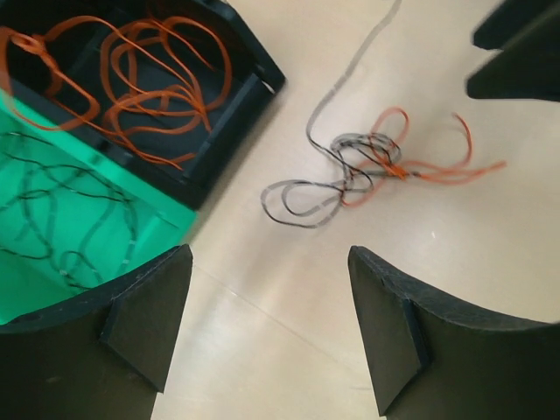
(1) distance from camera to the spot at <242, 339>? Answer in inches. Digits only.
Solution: 10.4
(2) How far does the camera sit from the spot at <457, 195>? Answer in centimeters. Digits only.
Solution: 27.1
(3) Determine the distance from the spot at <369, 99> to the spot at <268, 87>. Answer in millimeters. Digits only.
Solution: 87
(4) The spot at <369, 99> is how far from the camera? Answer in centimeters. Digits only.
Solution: 28.1
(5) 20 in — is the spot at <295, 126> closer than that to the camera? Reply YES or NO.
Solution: YES.
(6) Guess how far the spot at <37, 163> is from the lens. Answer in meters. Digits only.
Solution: 0.273
